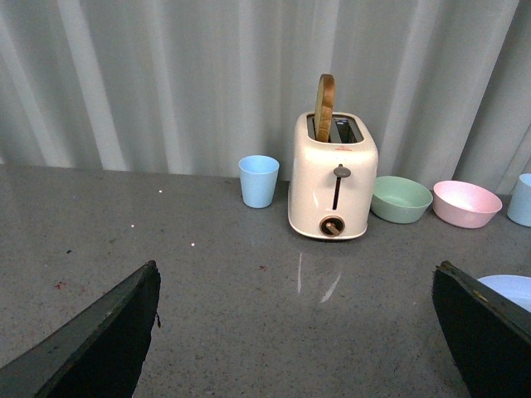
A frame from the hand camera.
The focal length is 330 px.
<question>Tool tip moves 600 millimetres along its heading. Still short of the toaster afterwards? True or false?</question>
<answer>False.</answer>
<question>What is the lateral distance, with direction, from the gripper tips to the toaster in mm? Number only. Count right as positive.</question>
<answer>+90</answer>
